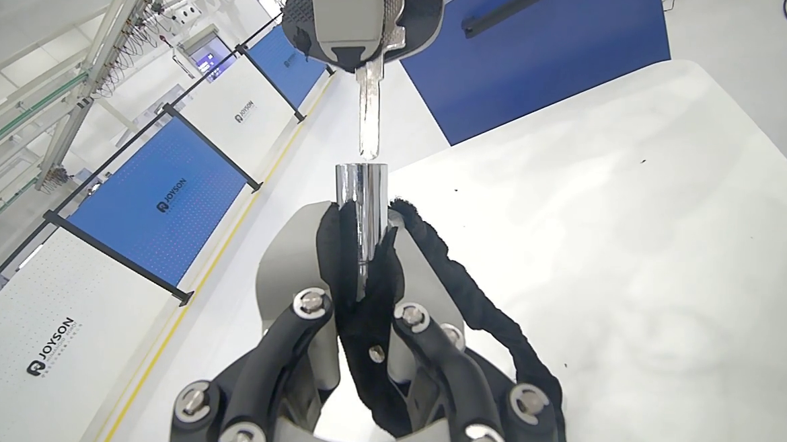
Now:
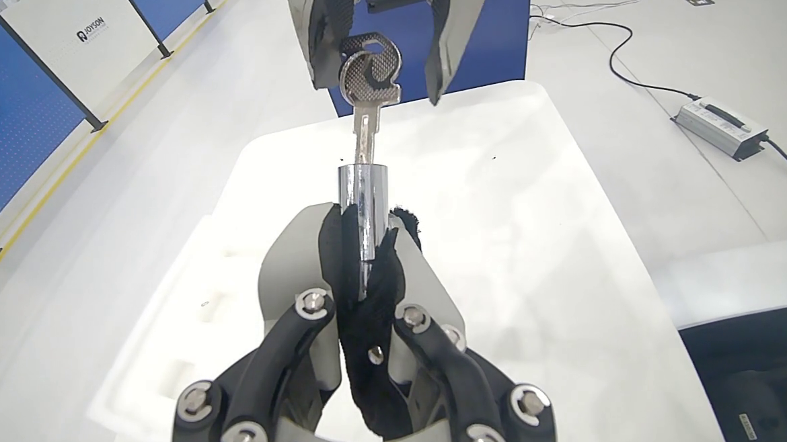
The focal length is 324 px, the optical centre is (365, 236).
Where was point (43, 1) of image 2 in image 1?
[208, 96]
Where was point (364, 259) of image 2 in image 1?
moved
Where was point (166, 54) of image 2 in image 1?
[301, 118]
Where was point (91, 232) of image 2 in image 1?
[254, 274]
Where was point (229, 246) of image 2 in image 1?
hidden
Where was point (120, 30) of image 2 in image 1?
[265, 107]
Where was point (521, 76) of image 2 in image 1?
[666, 56]
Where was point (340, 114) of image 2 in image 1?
[451, 143]
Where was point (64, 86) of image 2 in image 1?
[230, 160]
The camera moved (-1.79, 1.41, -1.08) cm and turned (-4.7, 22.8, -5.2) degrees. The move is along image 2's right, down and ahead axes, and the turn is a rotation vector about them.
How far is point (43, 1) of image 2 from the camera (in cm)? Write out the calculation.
In image 1: (208, 96)
Lens distortion: too large to triangulate
Depth: about 242.4 cm
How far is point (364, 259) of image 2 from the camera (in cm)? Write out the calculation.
In image 1: it moved, so can't triangulate
Depth: about 11.4 cm
